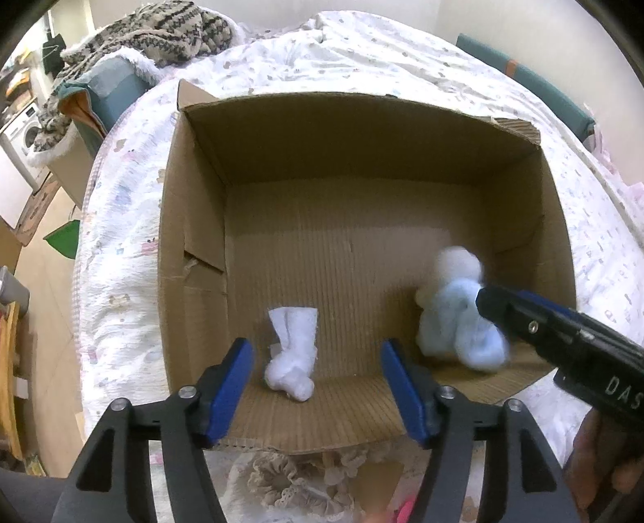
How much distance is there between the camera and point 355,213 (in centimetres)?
21.9

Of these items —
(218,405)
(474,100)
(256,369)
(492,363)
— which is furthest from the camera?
(474,100)

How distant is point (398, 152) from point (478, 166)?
8.9 cm

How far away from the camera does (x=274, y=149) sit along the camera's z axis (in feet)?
0.551

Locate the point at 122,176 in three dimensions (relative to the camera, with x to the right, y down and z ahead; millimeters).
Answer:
(-249, -112, 232)

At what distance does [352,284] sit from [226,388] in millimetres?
144

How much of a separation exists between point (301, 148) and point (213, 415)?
0.171m

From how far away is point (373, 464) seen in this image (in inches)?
5.55

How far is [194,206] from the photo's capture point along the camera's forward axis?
13.8cm

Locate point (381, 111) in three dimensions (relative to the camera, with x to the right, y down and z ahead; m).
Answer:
(0.037, -0.095, 0.135)

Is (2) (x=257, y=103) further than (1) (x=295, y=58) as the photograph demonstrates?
No

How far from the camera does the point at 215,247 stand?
0.581ft

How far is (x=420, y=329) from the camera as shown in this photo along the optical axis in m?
0.186

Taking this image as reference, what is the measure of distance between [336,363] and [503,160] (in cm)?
23.7

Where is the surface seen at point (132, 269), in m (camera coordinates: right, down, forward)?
(-0.192, 0.005, 0.204)

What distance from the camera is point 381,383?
0.167 meters

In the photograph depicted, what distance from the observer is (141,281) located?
203 mm

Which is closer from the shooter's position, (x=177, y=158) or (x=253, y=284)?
(x=177, y=158)

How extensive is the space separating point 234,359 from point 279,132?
137mm

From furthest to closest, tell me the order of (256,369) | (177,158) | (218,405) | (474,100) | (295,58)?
(295,58), (474,100), (256,369), (177,158), (218,405)

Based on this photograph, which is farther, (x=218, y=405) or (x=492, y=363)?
(x=492, y=363)

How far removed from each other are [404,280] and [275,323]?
0.377 feet

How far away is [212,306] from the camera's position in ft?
0.526
